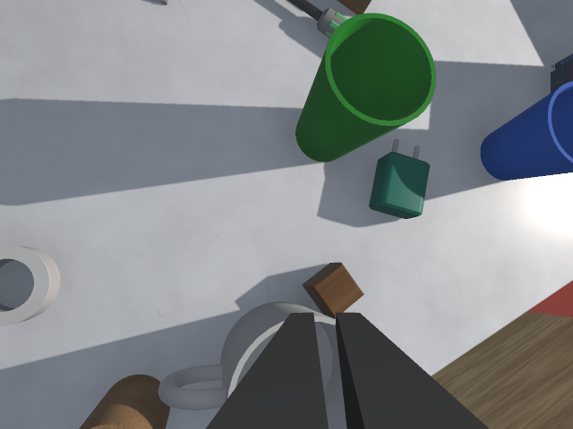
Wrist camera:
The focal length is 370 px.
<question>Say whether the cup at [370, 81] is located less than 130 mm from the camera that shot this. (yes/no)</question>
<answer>No</answer>
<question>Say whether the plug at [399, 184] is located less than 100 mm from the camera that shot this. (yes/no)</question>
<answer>No</answer>
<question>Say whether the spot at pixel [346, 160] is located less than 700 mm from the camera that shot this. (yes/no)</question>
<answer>Yes</answer>
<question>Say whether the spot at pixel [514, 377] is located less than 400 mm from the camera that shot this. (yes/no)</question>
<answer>No</answer>
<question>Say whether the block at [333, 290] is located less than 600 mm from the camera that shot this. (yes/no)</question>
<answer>Yes</answer>
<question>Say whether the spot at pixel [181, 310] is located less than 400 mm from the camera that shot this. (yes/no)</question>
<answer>Yes</answer>
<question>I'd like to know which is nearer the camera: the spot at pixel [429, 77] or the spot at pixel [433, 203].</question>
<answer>The spot at pixel [429, 77]</answer>
